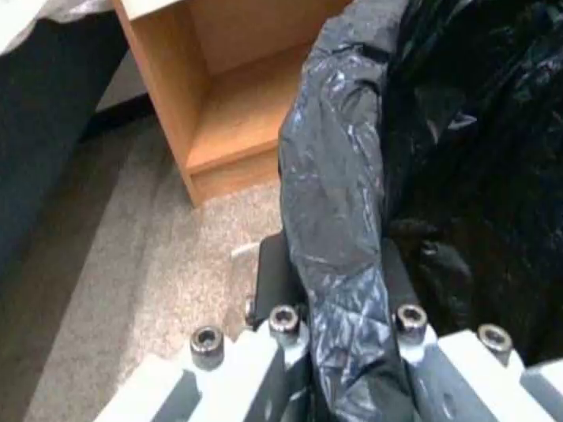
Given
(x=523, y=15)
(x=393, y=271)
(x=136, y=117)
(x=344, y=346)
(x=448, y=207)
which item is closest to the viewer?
(x=344, y=346)

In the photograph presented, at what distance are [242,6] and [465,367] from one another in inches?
33.89

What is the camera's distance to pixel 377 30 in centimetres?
13.1

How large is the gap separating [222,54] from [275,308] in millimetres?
865

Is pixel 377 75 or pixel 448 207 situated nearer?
pixel 377 75

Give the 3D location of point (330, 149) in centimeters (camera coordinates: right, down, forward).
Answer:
(1.4, -1.3, 10.8)

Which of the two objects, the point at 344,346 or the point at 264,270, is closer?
the point at 344,346

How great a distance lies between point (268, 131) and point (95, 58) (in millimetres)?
313

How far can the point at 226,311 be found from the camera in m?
0.570

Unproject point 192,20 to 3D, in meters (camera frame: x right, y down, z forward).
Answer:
(-0.192, -0.308, 0.843)

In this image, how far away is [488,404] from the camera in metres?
0.063

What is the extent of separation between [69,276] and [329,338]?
0.763 meters

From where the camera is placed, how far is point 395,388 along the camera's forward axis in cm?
7.9

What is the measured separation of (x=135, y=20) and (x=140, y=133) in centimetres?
43.7

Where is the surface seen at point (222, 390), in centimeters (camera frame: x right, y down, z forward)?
(-1.1, 2.6, 7.3)

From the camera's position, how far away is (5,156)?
46.5 centimetres

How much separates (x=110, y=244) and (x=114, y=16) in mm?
326

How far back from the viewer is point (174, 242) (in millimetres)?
699

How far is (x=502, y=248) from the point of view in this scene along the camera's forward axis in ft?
0.672

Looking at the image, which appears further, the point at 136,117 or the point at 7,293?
the point at 136,117

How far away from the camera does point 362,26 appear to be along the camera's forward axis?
0.441 ft

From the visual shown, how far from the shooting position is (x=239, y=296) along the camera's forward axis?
1.896 feet

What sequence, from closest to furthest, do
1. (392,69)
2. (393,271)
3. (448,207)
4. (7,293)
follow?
(393,271) → (392,69) → (448,207) → (7,293)
